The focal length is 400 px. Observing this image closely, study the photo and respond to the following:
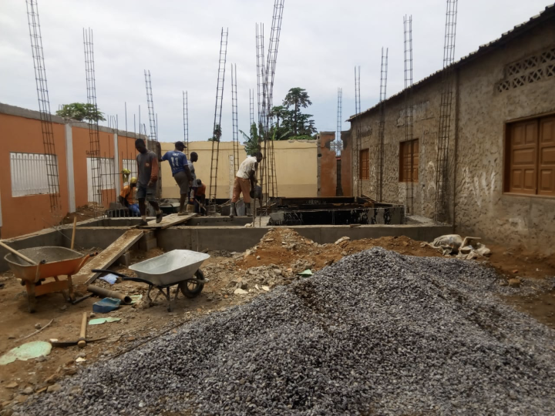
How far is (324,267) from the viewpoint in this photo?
5352 millimetres

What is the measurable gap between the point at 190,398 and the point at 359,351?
1428mm

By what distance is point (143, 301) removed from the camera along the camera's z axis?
4832mm

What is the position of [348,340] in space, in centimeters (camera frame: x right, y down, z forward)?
(62, 117, 348)

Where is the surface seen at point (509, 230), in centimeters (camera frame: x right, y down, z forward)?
(396, 39, 674)

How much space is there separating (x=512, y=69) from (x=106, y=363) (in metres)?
7.25

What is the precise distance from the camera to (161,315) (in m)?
4.48

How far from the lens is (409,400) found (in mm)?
2855

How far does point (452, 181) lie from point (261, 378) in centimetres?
699

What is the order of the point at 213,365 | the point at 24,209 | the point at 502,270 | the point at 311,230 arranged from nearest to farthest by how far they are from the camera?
the point at 213,365, the point at 502,270, the point at 311,230, the point at 24,209

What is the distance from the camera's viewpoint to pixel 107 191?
1443 cm

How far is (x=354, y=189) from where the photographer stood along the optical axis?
16.6m

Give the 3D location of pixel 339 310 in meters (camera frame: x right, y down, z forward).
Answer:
(0.65, 1.06, 4.12)

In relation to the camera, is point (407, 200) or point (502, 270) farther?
point (407, 200)

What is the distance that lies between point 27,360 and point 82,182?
10.7 metres

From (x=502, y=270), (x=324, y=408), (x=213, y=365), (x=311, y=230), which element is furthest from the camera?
(x=311, y=230)

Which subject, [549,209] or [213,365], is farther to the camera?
[549,209]

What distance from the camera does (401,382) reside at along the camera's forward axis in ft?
10.0

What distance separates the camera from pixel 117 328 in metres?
4.21

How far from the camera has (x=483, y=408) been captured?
2742mm

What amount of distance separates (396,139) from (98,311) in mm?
9595

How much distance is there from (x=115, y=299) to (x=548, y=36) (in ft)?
23.2

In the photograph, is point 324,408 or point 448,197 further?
point 448,197
